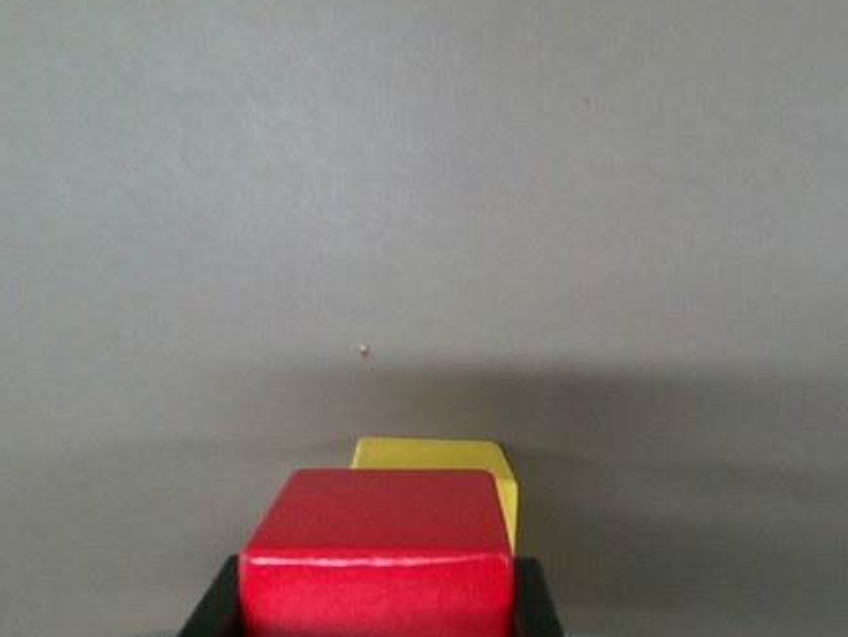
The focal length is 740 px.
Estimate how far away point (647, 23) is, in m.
0.249
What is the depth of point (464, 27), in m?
0.247
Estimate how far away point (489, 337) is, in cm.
25.6
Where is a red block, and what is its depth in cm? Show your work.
Pixel: (377, 575)
Opposite edges: (242, 617), (510, 617)
Apparent size = 510 - 242 = 268 px
Physical size ≈ 5.1 cm
Depth = focal length * physical size / apparent size = 740 * 5.1 / 268 = 14.1 cm
